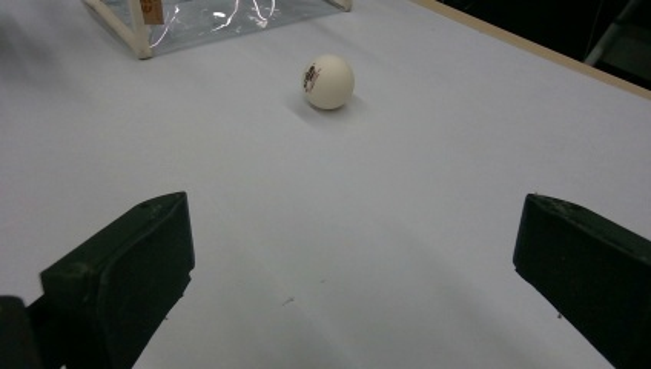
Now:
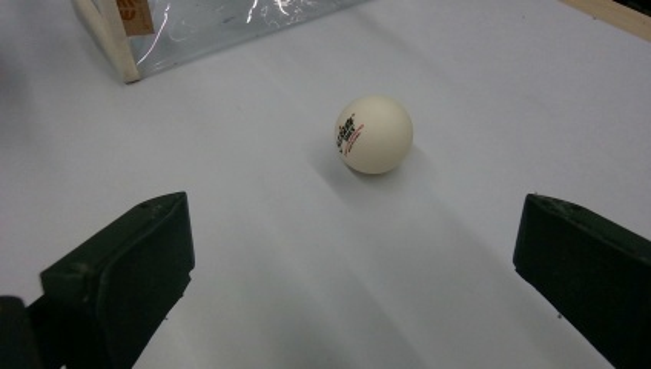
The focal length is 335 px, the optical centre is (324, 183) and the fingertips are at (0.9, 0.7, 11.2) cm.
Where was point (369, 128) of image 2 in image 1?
[325, 71]
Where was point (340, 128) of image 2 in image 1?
[305, 74]
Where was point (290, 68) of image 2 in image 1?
[267, 53]
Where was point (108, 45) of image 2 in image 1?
[122, 32]
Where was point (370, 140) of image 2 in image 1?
[326, 80]
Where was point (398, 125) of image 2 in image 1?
[343, 71]
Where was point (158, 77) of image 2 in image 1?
[166, 57]
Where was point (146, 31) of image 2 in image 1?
[157, 22]
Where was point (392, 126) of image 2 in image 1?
[339, 72]
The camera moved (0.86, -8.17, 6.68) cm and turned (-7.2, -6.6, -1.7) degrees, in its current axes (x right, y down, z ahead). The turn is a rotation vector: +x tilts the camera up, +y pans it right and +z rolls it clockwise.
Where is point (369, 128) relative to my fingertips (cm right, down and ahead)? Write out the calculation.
Match in image 1: (325, 71)
Lens distortion: small
Corrected for the turn = (325, 71) rotated by (7.2, 6.6, 1.7) degrees = (369, 21)
Parallax in y = 21 - 128 = -107 px
Pixels from centre = 21 - 183 = -162 px
Depth = (focal length * move down - pixels from centre * move ahead) / parallax = (335 * (-8.17) - (-162) * 6.68) / (-107) = (-2736.95 - (-1082.16)) / (-107) = -1654.79 / (-107) = 15.5 cm
Right of the camera = (x - centre x) * depth / focal length = (369 - 324) * 15.5 / 335 = 2.1 cm
Down from the camera = (y - centre y) * depth / focal length = (128 - 183) * 15.5 / 335 = -2.5 cm
Offset = (right, down, depth) - fingertips = (2.1, -2.5, 15.5) - (0.9, 0.7, 11.2) = (1.2, -3.2, 4.3) cm
Would the fingertips close on that exact spot? no
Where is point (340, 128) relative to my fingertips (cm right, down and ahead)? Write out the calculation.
Match in image 1: (305, 74)
Lens distortion: small
Corrected for the turn = (305, 74) rotated by (7.2, 6.6, 1.7) degrees = (348, 25)
Parallax in y = 25 - 128 = -103 px
Pixels from centre = 25 - 183 = -158 px
Depth = (focal length * move down - pixels from centre * move ahead) / parallax = (335 * (-8.17) - (-158) * 6.68) / (-103) = (-2736.95 - (-1055.44)) / (-103) = -1681.51 / (-103) = 16.3 cm
Right of the camera = (x - centre x) * depth / focal length = (340 - 324) * 16.3 / 335 = 0.8 cm
Down from the camera = (y - centre y) * depth / focal length = (128 - 183) * 16.3 / 335 = -2.7 cm
Offset = (right, down, depth) - fingertips = (0.8, -2.7, 16.3) - (0.9, 0.7, 11.2) = (-0.1, -3.4, 5.1) cm
Would the fingertips close on that exact spot? no
